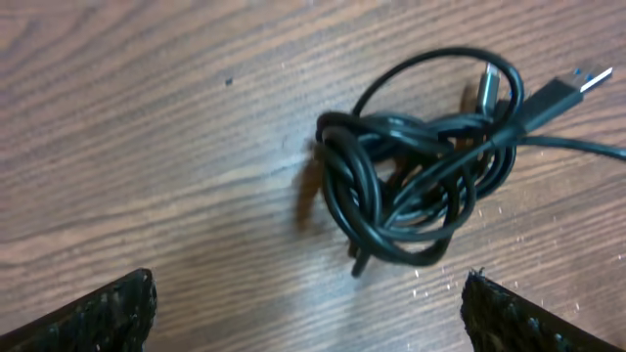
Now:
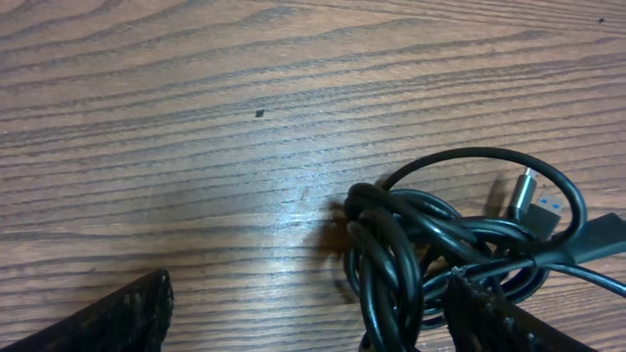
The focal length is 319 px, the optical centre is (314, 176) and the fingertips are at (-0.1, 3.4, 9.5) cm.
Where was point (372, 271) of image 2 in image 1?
[332, 177]
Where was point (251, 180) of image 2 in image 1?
[235, 140]
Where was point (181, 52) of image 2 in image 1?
[149, 47]
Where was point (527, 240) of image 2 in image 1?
[483, 125]
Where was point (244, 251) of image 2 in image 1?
[242, 201]
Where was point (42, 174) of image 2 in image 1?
[65, 175]
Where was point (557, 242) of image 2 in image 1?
[505, 119]
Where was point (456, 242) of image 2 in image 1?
[416, 141]
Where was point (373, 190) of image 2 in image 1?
[337, 115]
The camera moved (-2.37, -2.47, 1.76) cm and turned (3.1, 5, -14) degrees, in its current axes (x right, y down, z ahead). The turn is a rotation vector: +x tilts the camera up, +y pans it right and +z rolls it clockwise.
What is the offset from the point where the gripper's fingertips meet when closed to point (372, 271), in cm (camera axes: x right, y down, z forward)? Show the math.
In image 1: (332, 177)
Lens distortion: small
With the camera's turn undone = (332, 177) rotated by (-3.1, -5, 14) degrees = (302, 195)
Shift in y = 195 − 271 = -76 px
Pixels from centre = 195 − 176 = 19 px
Depth = (focal length × move down − pixels from centre × move ahead) ÷ shift = (319 × (-2.47) − 19 × 1.76) ÷ (-76) = (-787.93 − 33.44) ÷ (-76) = -821.37 ÷ (-76) = 10.8 cm
Right of the camera = (x − centre x) × depth ÷ focal length = (372 − 314) × 10.8 ÷ 319 = 2.0 cm
Down from the camera = (y − centre y) × depth ÷ focal length = (271 − 176) × 10.8 ÷ 319 = 3.2 cm
Offset = (right, down, depth) − fingertips = (2.0, 3.2, 10.8) − (-0.1, 3.4, 9.5) = (2.1, -0.2, 1.3) cm
Between the fingers? maybe
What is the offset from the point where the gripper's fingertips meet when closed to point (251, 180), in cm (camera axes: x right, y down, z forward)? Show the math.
In image 1: (235, 140)
Lens distortion: small
With the camera's turn undone = (235, 140) rotated by (-3.1, -5, 14) degrees = (215, 135)
Shift in y = 135 − 180 = -45 px
Pixels from centre = 135 − 176 = -41 px
Depth = (focal length × move down − pixels from centre × move ahead) ÷ shift = (319 × (-2.47) − (-41) × 1.76) ÷ (-45) = (-787.93 − (-72.16)) ÷ (-45) = -715.77 ÷ (-45) = 15.9 cm
Right of the camera = (x − centre x) × depth ÷ focal length = (251 − 314) × 15.9 ÷ 319 = -3.1 cm
Down from the camera = (y − centre y) × depth ÷ focal length = (180 − 176) × 15.9 ÷ 319 = 0.2 cm
Offset = (right, down, depth) − fingertips = (-3.1, 0.2, 15.9) − (-0.1, 3.4, 9.5) = (-3.0, -3.2, 6.4) cm
Between the fingers? no
